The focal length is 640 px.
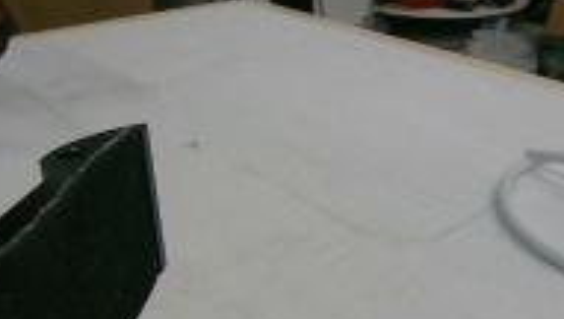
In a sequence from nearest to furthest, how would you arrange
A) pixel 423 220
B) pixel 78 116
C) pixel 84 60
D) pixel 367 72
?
1. pixel 423 220
2. pixel 78 116
3. pixel 367 72
4. pixel 84 60

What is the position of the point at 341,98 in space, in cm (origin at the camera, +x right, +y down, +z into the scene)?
(4.3, -4.3, 45.2)

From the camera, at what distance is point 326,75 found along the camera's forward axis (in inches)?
19.78

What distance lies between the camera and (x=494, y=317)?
9.35 inches

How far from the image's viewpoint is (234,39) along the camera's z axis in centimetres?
59.6

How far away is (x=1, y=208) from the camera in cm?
33.6

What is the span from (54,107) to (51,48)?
0.510 ft

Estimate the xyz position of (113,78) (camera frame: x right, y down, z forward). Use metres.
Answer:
(-0.124, -0.062, 0.508)

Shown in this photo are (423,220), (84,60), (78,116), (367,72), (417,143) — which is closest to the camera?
(423,220)

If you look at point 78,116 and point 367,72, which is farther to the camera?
point 367,72

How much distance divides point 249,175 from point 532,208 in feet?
0.491

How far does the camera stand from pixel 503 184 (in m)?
0.321

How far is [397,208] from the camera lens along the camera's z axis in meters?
0.315

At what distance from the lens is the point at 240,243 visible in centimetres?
29.5

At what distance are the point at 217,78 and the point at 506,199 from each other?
263mm

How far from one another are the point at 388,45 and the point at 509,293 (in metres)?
0.357

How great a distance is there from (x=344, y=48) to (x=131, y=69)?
177 mm

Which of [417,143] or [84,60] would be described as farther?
[84,60]

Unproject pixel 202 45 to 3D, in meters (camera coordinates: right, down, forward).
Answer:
(-0.068, -0.102, 0.585)

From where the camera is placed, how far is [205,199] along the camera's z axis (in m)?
0.334

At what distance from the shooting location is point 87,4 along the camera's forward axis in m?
1.963

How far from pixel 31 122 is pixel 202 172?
0.142 meters

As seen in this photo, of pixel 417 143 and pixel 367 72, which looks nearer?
pixel 417 143
